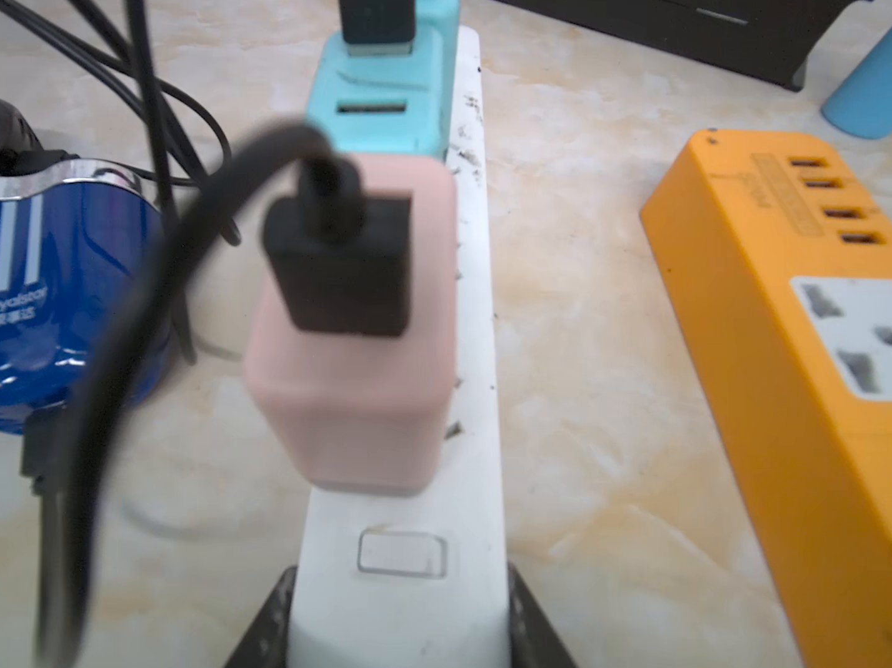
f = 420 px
How far away from the viewer does the orange plastic power strip at (846, 398) sit?
[a] 35.6 centimetres
[b] 18.4 centimetres
[c] 9.5 centimetres
c
The orange plastic power strip at (846, 398) is to the right of the end effector, true?
[a] No
[b] Yes
b
Under 1 centimetre from my fingertips to the white plastic power strip at (402, 582)?
[a] No
[b] Yes
a
